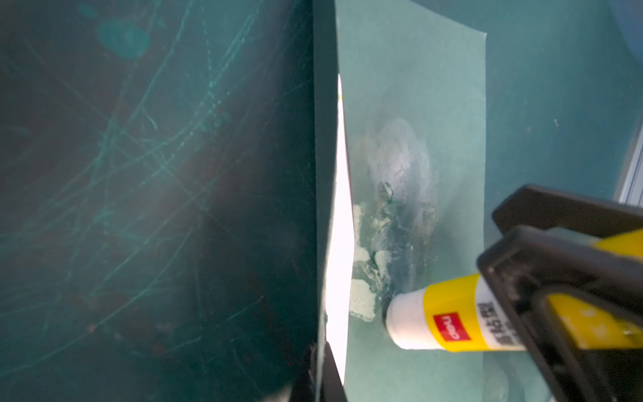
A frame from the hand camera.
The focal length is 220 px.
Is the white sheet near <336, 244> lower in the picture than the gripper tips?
no
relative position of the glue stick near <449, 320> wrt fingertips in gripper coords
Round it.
5 cm to the right / 2 cm up / 0 cm back
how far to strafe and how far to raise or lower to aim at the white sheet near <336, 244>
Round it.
1 cm to the right / 3 cm up
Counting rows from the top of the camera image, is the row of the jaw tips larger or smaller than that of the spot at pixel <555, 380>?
smaller
